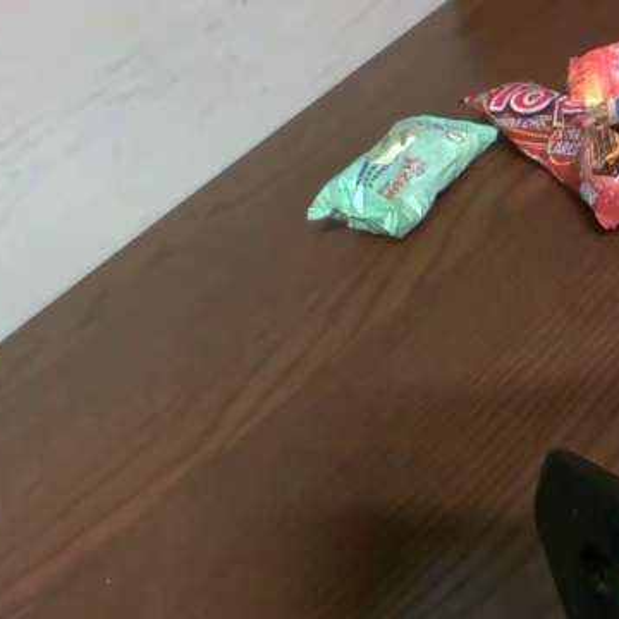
**Question:** Along the gripper's pointing direction, how far is the fingertip plane from the red snack packet @ (576, 147) in millimeters? Digits only.
**Answer:** 272

**Question:** Right or left: which way to slide the gripper toward the red snack packet @ (576, 147)?
**Answer:** right

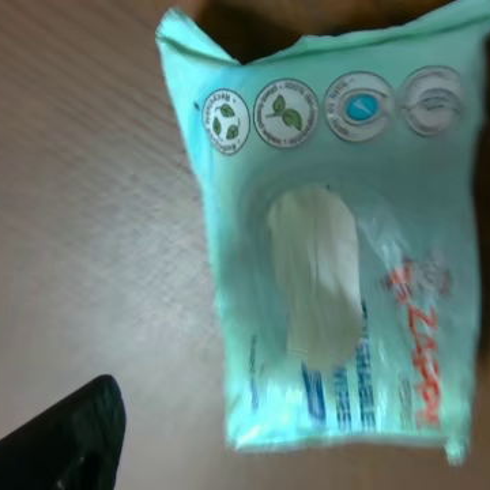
**Question:** Along the gripper's pointing direction, how far is the fingertip plane from the teal pack @ (349, 115) in millimeters? Digits only.
**Answer:** 22

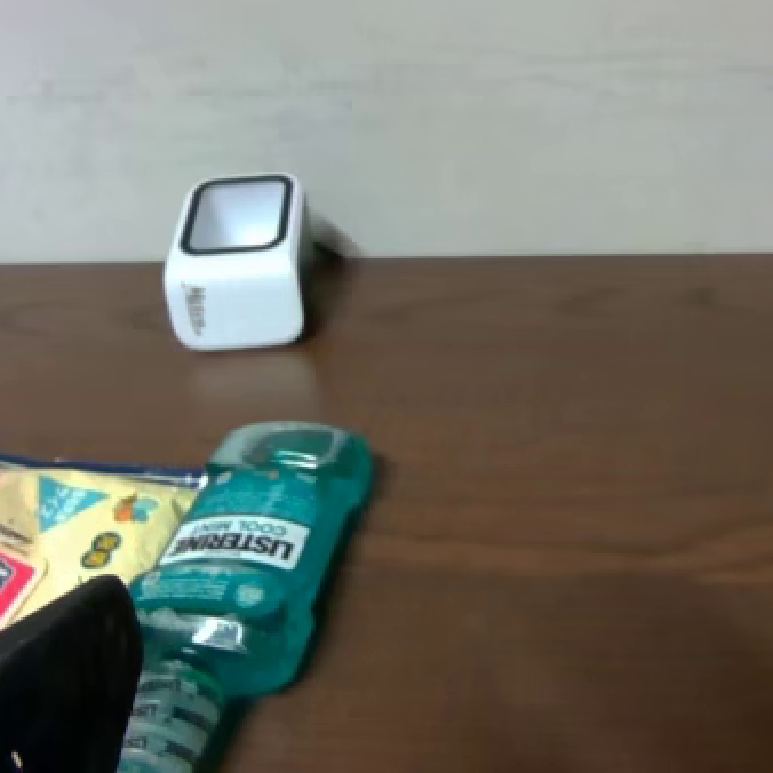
**Question:** Along the gripper's pointing direction, how far is the fingertip plane from the snack bag @ (12, 534) in millimeters? Digits only.
**Answer:** 172

